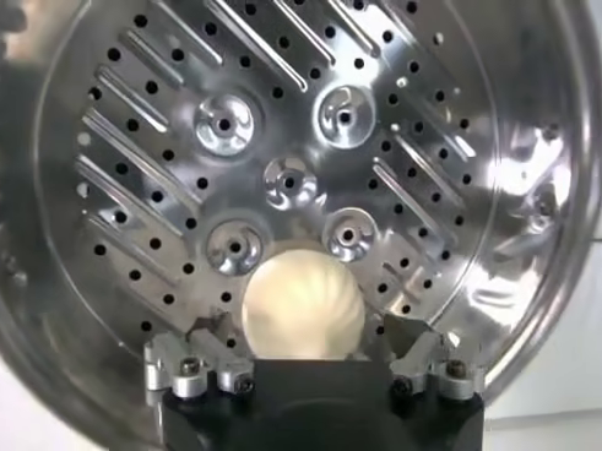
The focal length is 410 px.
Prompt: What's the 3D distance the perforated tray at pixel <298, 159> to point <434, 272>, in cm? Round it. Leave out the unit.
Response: 12

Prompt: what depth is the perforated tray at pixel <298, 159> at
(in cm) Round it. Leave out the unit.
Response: 25

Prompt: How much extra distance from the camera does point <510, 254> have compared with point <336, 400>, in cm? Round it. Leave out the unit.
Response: 11

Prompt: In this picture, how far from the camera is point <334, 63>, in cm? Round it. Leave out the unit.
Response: 24

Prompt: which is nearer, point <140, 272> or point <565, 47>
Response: point <565, 47>

